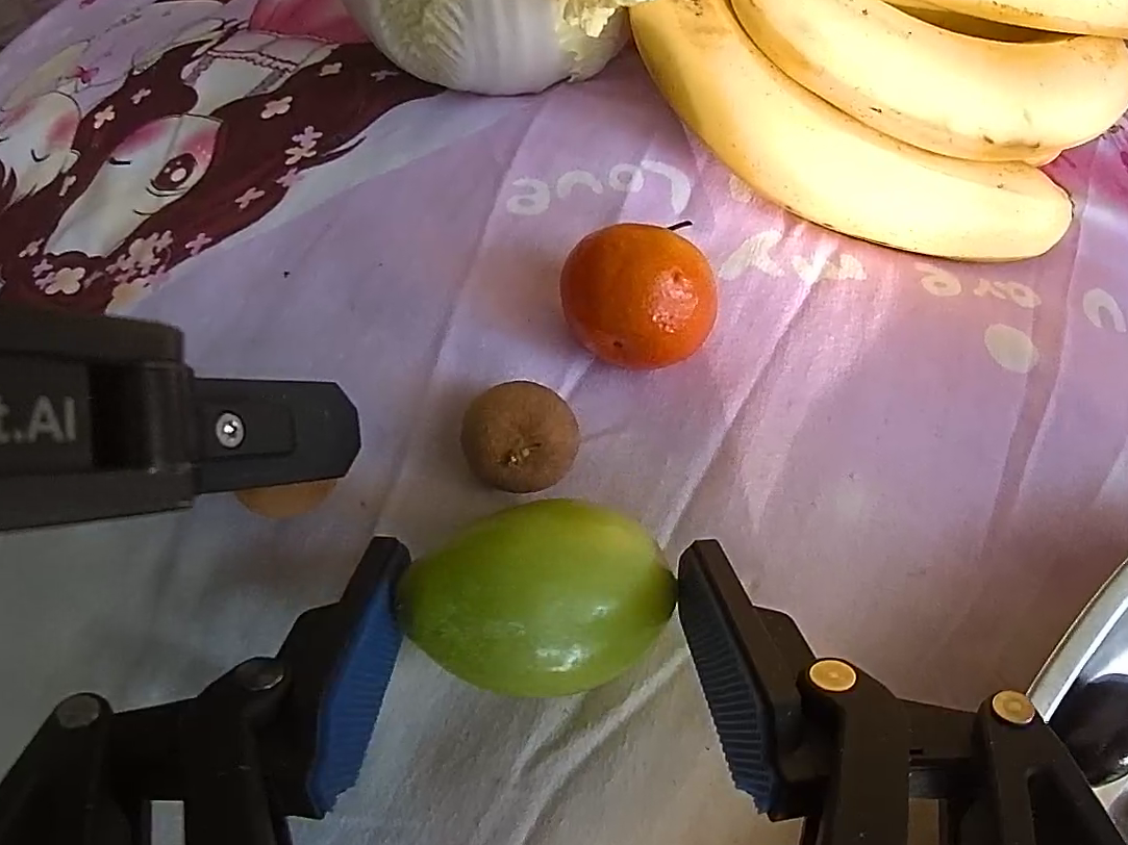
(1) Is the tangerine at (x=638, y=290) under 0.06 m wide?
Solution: Yep
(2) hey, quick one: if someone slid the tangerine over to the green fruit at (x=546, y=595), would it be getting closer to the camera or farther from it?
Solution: Closer
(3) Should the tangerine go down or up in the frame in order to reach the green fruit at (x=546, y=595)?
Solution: Down
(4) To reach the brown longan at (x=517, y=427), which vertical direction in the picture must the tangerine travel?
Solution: Down
